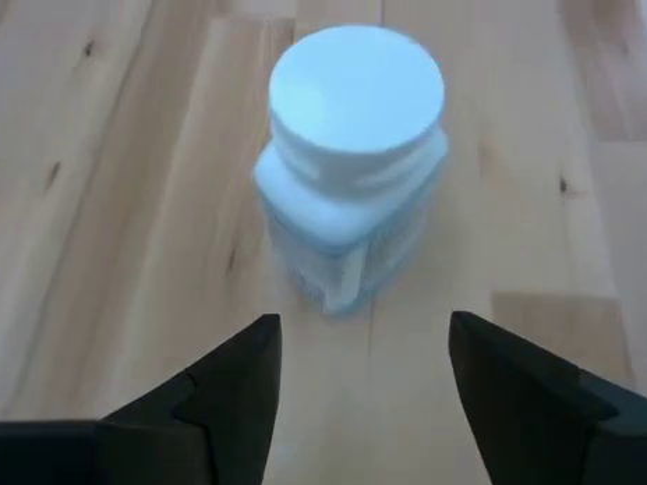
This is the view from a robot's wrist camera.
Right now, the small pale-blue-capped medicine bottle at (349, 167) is 4 cm from the gripper tips.
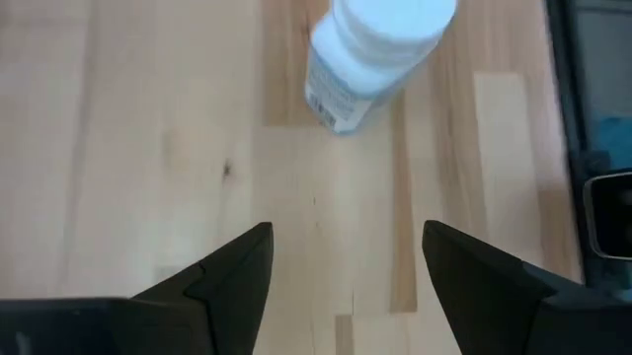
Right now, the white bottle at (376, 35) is 7 cm from the gripper tips.
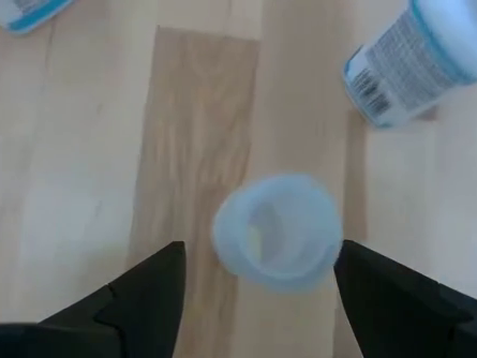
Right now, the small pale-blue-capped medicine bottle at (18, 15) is 13 cm from the gripper tips.
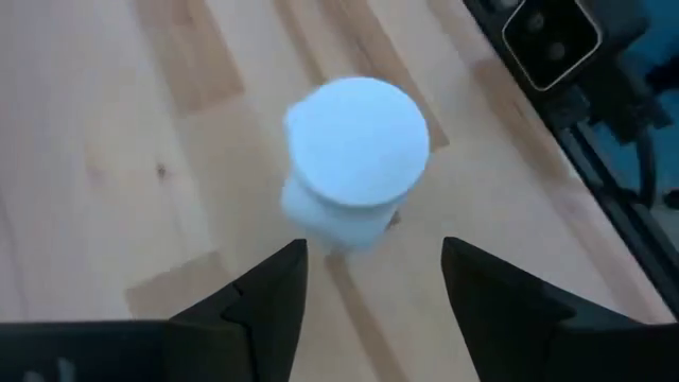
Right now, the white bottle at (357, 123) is 4 cm from the gripper tips.
